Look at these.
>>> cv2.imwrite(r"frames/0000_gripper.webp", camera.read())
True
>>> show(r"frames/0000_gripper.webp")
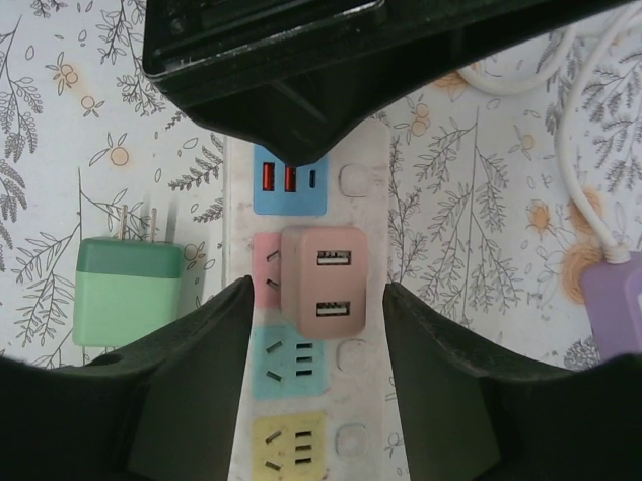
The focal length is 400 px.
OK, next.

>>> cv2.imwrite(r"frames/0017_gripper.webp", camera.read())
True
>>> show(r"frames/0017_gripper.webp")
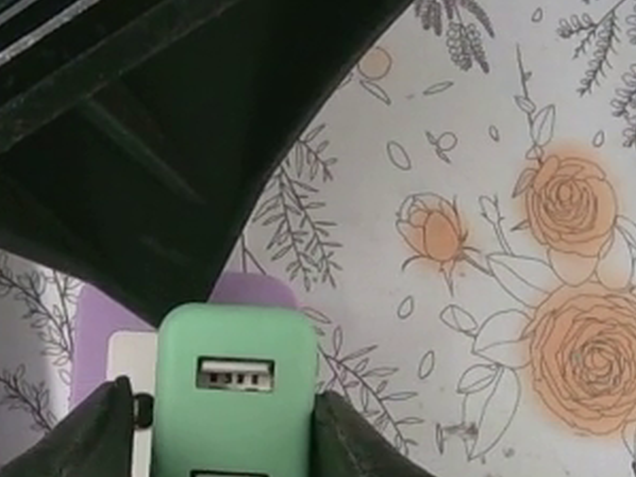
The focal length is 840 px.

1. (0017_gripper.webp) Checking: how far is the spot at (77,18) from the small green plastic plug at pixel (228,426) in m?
0.068 m.
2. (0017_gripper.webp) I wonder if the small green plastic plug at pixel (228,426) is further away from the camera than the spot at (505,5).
Nope.
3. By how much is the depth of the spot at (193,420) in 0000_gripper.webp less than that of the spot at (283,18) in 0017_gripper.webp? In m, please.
0.035 m.
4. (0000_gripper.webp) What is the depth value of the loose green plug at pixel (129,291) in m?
0.168 m.
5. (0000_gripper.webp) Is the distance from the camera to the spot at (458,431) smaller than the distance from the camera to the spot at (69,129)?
Yep.
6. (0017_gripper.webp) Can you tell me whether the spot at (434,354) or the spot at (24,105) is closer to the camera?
The spot at (24,105).
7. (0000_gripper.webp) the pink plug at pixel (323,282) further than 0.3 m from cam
Nope.
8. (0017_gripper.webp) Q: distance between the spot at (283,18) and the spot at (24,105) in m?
0.040 m.
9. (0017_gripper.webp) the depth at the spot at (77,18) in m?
0.089 m.
